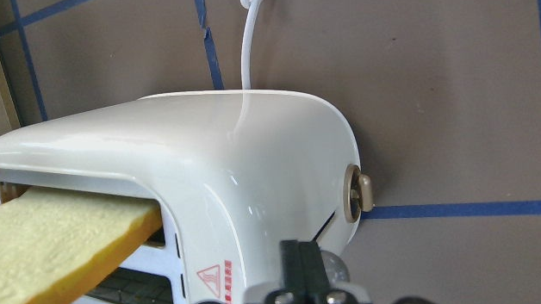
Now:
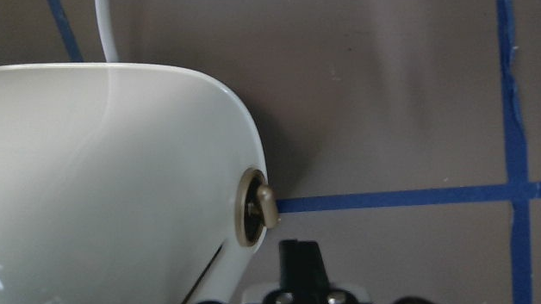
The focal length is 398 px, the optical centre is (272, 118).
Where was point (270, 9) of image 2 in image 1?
[372, 58]
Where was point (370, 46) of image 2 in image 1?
[448, 86]
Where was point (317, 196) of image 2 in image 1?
[400, 205]
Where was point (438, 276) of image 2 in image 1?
[502, 280]
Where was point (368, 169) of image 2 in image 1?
[443, 183]
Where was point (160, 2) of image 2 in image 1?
[290, 51]
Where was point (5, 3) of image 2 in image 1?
[173, 49]
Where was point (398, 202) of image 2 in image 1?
[468, 213]
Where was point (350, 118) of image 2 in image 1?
[430, 141]
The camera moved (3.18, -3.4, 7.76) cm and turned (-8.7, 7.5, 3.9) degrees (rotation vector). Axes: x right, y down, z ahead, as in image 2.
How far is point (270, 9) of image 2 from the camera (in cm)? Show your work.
In image 1: (372, 58)
Lens distortion: small
Corrected for the turn = (372, 58) rotated by (8.7, -7.5, -3.9) degrees = (314, -9)
Shift in x = 314 − 270 = 44 px
Pixels from centre = 314 − 272 = 42 px
Depth = (focal length × move right − pixels from centre × move ahead) / shift = (398 × 3.18 − 42 × 7.76) / 44 = (1265.64 − 325.92) / 44 = 939.72 / 44 = 21.4 cm
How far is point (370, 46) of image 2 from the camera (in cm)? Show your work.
In image 1: (448, 86)
Lens distortion: small
Corrected for the turn = (448, 86) rotated by (8.7, -7.5, -3.9) degrees = (388, 17)
Shift in y = 17 − 46 = -29 px
Pixels from centre = 17 − 118 = -101 px
Depth = (focal length × move down − pixels from centre × move ahead) / shift = (398 × (-3.4) − (-101) × 7.76) / (-29) = (-1353.2 − (-783.76)) / (-29) = -569.44 / (-29) = 19.6 cm
